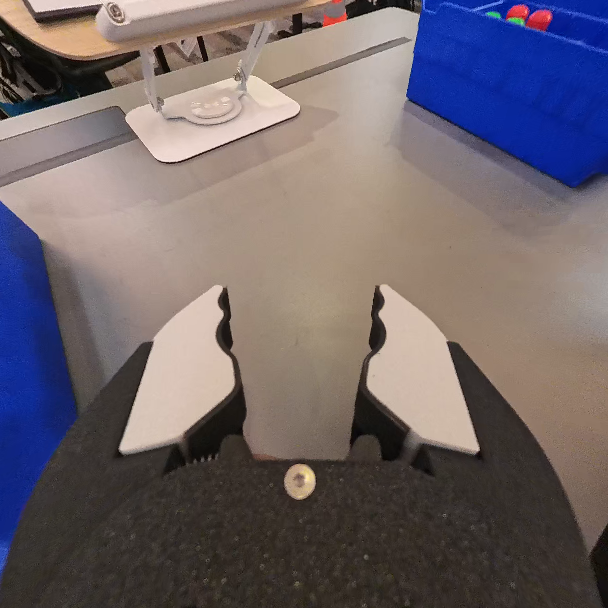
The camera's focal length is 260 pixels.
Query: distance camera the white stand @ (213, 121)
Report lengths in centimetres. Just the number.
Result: 35.8
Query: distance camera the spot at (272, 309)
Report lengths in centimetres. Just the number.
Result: 22.1
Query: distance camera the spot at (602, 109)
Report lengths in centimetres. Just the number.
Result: 23.8
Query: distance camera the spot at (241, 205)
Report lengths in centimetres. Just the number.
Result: 28.7
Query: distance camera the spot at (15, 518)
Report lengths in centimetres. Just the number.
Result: 10.8
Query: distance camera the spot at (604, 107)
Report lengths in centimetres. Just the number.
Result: 23.7
